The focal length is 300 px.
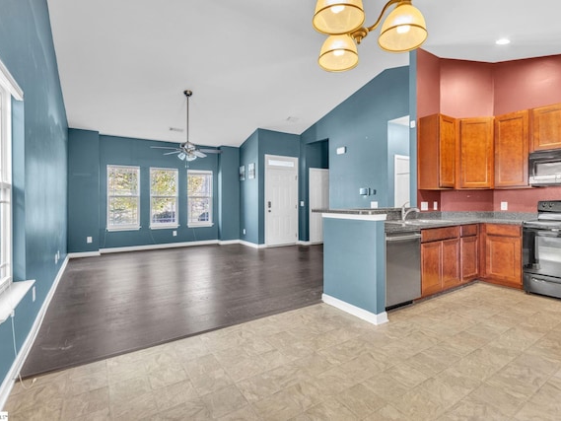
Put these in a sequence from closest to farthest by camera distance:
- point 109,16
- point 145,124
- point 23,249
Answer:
point 23,249 → point 109,16 → point 145,124

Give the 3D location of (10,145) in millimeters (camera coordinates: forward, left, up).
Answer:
(2362, 2056, 497)

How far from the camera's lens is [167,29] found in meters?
3.69

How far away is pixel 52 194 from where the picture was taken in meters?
4.08

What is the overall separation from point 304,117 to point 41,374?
246 inches

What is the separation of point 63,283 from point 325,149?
21.3 ft

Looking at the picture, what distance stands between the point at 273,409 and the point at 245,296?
2.04 meters

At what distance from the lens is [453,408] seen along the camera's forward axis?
5.41 ft

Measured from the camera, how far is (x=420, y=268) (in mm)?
3251

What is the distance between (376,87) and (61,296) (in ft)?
19.5

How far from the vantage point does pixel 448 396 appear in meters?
1.75

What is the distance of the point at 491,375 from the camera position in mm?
1949

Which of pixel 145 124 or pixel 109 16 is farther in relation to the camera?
pixel 145 124

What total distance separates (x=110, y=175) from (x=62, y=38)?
3.91 meters

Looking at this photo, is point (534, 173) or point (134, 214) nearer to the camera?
point (534, 173)

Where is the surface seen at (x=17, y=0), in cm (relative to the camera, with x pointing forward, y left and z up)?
(217, 184, 148)

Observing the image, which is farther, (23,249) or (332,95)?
(332,95)

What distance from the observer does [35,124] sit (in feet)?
9.40

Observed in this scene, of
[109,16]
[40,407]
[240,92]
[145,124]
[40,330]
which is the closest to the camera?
[40,407]

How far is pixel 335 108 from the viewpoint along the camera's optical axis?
6.63 metres

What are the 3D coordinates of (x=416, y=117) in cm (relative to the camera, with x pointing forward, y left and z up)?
(414, -196, 133)

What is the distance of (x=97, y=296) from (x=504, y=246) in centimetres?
532

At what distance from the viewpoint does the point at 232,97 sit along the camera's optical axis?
560 centimetres
